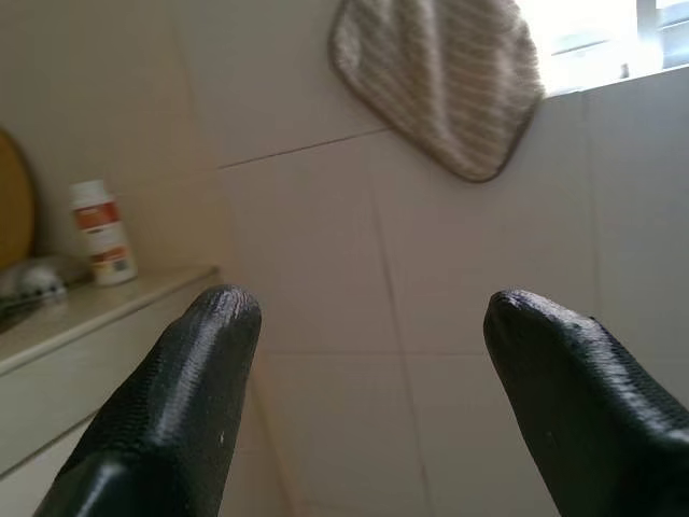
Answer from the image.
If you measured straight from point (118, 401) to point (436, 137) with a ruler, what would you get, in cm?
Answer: 37.7
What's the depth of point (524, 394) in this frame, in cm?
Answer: 8.4
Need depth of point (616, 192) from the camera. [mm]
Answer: 367
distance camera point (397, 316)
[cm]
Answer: 48.3
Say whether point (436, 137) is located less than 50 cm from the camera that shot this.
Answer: yes
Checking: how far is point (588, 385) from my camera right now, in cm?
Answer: 6.5
